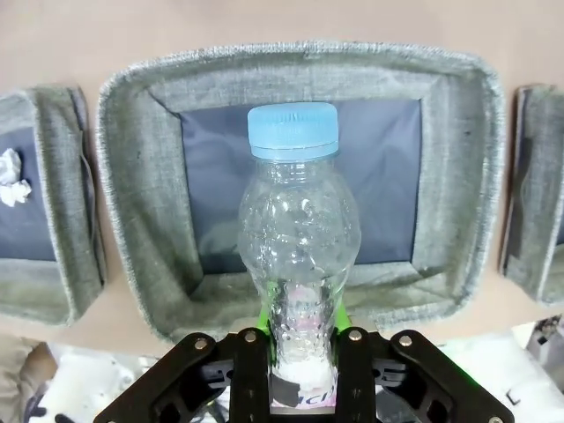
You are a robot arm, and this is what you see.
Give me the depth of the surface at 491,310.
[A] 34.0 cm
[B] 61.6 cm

[A]

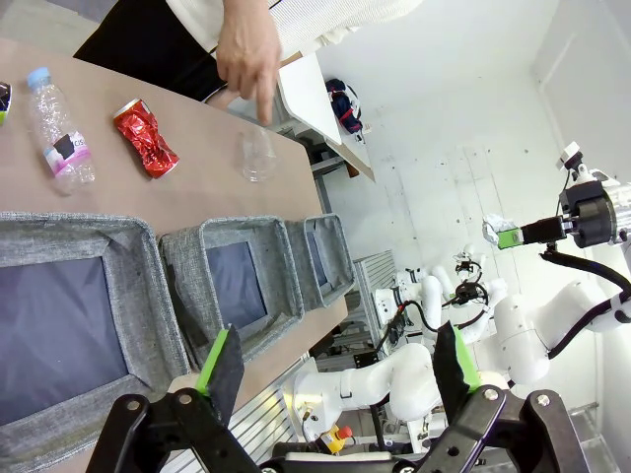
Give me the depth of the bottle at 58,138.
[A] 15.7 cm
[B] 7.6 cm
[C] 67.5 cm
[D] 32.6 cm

[D]

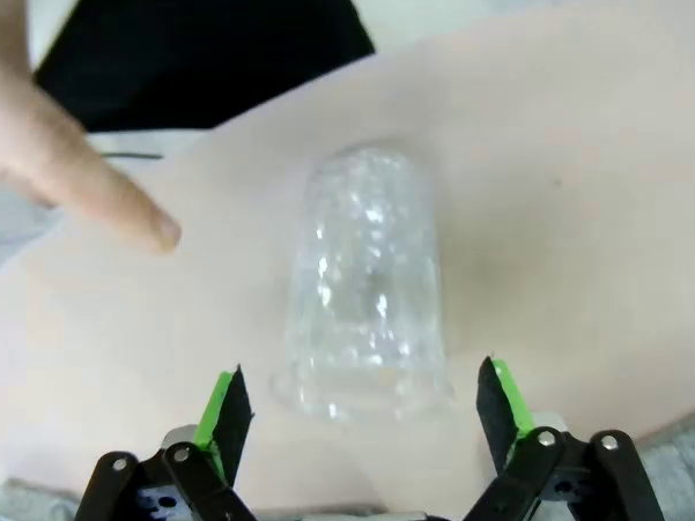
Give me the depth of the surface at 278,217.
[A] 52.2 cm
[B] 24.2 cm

[B]

